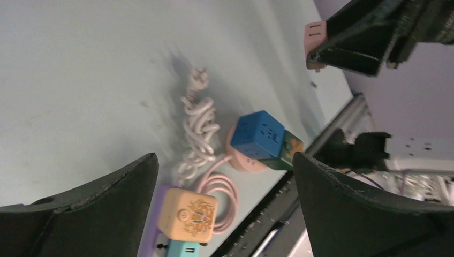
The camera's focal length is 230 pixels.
Question: To line the pink plug block located at (316,35) up horizontally with the purple power strip in the image, which way should it not slide, right or left?
Answer: Right

Question: Going sideways from the right border of the picture to the purple power strip, would the path cross the pink plug block located at (316,35)'s horizontal position?
Answer: Yes

Question: If a horizontal line swept down the image from its top edge, which would it touch first, the pink plug block located at (316,35) or the blue socket cube located at (257,139)?
Answer: The pink plug block

Question: Scanning the image from right to left, would you reach the blue socket cube located at (257,139) after or before the gripper?
Answer: Before

